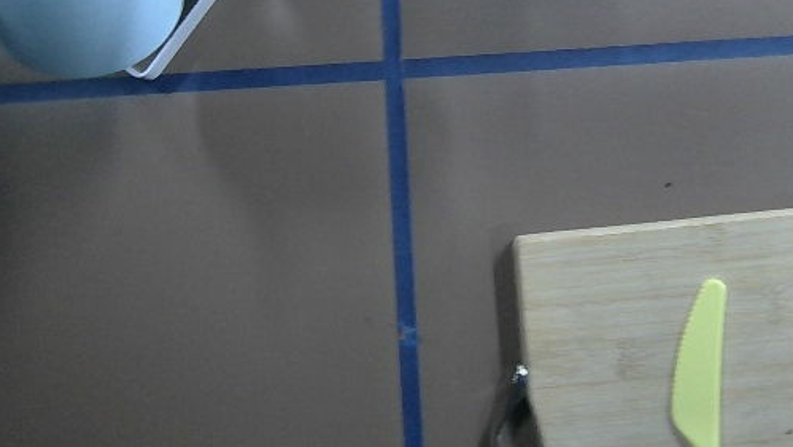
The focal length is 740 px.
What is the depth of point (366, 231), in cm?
36.9
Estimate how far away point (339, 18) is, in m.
0.37
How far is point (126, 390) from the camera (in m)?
0.37
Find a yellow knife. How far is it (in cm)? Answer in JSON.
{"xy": [700, 360], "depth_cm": 35.4}
